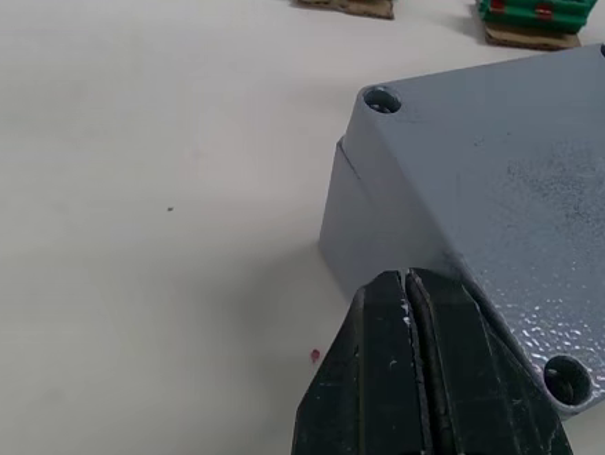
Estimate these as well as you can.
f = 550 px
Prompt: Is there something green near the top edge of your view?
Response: Yes, there is a green object near the top right corner.

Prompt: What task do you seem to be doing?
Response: Handling a grey box

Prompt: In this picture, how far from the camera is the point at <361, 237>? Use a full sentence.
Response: Measured from the camera, the point at <361, 237> is 12.3 cm away.

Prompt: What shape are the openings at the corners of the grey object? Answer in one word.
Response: Round

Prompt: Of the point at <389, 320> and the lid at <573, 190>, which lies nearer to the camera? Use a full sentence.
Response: Comparing the point at <389, 320> with the lid at <573, 190>, the nearer to the camera is the point at <389, 320>.

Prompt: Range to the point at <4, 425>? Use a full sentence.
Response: Along the camera's viewing axis, the point at <4, 425> is 12.1 cm out.

